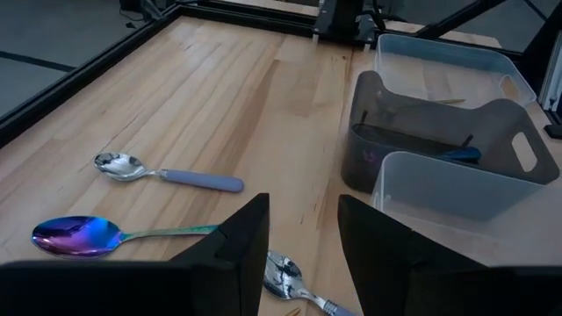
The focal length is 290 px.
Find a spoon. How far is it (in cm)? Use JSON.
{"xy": [118, 165], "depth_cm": 31.1}
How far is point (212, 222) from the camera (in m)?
0.29
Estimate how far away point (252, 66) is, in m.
0.51
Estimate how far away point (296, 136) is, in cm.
39.2
